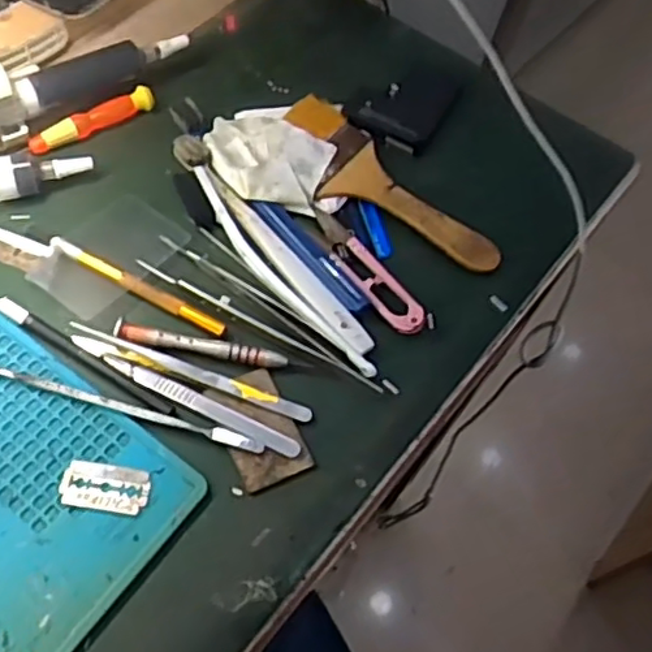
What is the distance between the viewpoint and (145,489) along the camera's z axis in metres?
0.36

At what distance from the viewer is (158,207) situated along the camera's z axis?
0.45 meters

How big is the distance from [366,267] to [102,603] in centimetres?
22.8

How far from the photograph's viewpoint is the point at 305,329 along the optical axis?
0.41 m

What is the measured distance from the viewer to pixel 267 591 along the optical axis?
13.65 inches

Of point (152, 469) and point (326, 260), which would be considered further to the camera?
point (326, 260)

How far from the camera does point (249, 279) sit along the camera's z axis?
430mm

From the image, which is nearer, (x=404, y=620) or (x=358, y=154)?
(x=358, y=154)

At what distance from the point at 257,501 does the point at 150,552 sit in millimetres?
56

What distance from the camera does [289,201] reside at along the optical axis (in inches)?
17.80

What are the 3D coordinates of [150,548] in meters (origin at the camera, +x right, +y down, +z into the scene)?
(-0.083, 0.104, 0.349)

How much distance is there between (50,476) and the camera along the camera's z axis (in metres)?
0.36

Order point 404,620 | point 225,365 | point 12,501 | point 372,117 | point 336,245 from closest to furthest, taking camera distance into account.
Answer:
1. point 12,501
2. point 225,365
3. point 336,245
4. point 372,117
5. point 404,620

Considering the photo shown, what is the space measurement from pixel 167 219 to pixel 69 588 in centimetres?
21.5

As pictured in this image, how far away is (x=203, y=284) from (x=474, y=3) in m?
0.93

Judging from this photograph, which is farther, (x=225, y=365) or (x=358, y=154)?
(x=358, y=154)

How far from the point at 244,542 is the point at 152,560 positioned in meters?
0.04

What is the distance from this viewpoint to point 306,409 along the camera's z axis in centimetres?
38.8

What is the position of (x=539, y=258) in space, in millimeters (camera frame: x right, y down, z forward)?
(129, -41, 461)

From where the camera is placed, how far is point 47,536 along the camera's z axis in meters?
0.35

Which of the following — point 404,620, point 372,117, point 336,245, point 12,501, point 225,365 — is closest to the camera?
point 12,501

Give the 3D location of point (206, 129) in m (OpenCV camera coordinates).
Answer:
(-0.078, -0.129, 0.481)

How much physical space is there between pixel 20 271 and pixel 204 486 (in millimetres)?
162
